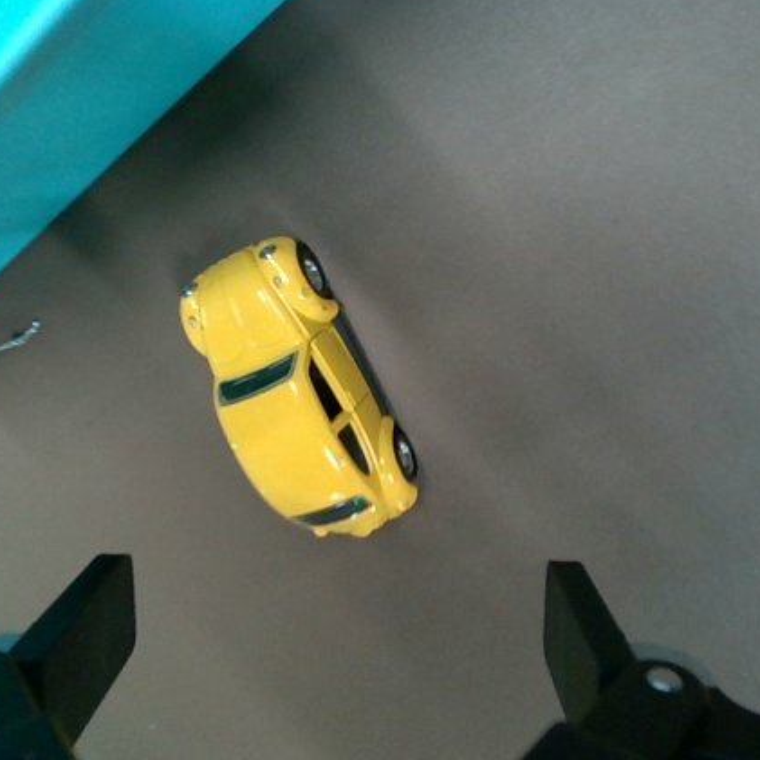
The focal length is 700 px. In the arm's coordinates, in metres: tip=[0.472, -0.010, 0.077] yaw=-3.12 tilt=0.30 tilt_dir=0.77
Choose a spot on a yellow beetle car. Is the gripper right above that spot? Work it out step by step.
Yellow beetle car: pixel (316, 439)
Where the gripper would land: (398, 467)
Gap right in the picture ≈ -0.022 m
Gap up in the picture ≈ 0.016 m
Picture right, in the arm's axes = (cos(yaw), sin(yaw)) = (cos(-3.12), sin(-3.12)) = (-1.000, -0.022)
Picture up, in the arm's axes = (-sin(yaw), cos(yaw)) = (0.022, -1.000)
Move = gap right × picture right + gap up × picture up = -0.022 × (-1.000, -0.022) + 0.016 × (0.022, -1.000) = (0.022, -0.016) m
Goal = tip + move = (0.472, -0.010) + (0.022, -0.016) = (0.494, -0.026) m
Length of the move = √(0.022² + (-0.016)²) = 0.027 m
Lined up (within 0.02 m)? 0.027 ≥ 0.02, so no
